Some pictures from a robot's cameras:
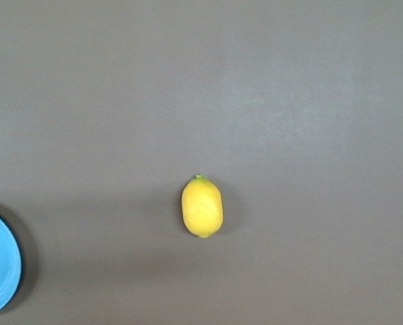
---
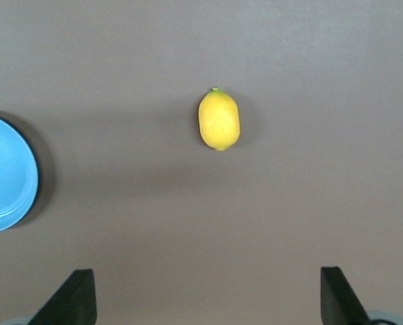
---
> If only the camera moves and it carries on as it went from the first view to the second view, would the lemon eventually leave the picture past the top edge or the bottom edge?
the top edge
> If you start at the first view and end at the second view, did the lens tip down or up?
down
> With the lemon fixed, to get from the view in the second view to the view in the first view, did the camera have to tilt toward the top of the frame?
yes
